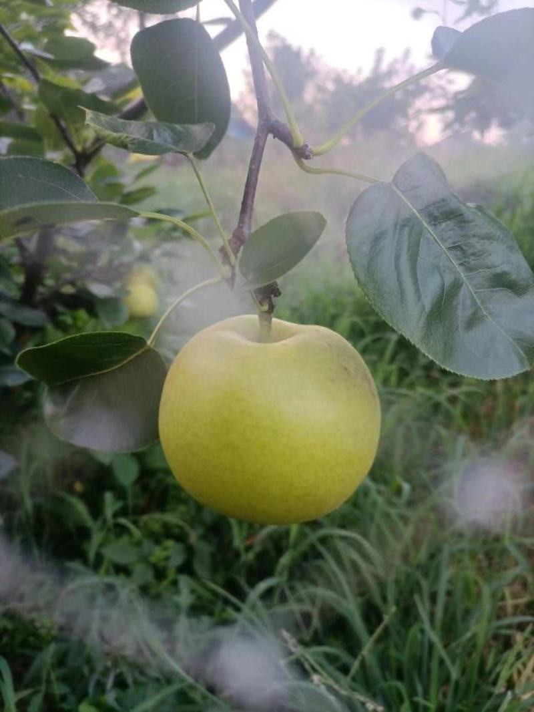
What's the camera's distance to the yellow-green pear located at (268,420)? 358 millimetres
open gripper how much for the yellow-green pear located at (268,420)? 75 millimetres
